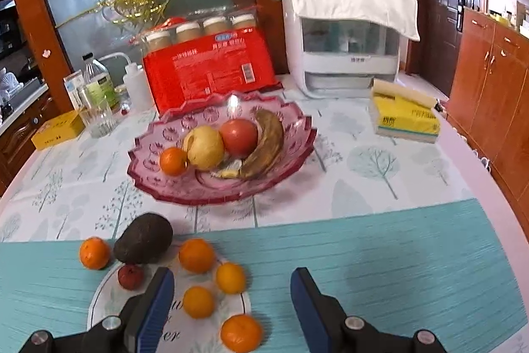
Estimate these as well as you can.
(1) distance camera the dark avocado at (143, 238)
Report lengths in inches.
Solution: Approximately 11.0 in.
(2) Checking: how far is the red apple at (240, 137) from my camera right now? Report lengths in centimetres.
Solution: It's about 37.0 cm away.
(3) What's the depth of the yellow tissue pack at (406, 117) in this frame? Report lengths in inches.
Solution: Close to 14.4 in.
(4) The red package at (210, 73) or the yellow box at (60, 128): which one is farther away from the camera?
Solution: That's the yellow box.
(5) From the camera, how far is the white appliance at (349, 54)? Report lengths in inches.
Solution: It's 16.6 in away.
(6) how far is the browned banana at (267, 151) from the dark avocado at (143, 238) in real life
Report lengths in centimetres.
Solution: Best guess: 20.1 cm.
